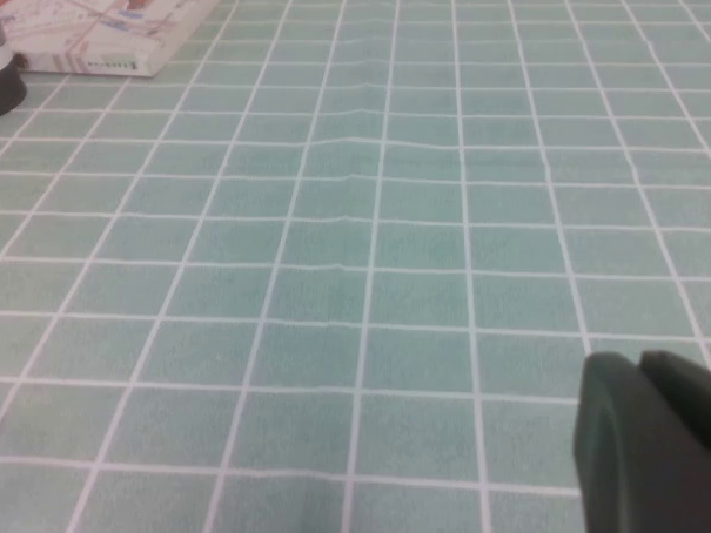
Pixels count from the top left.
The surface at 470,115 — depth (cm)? 46
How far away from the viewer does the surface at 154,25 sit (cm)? 55
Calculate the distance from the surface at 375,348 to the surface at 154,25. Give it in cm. 37
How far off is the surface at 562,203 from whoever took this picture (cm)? 38
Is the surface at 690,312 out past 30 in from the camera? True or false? False.
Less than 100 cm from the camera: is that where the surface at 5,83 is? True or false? True.
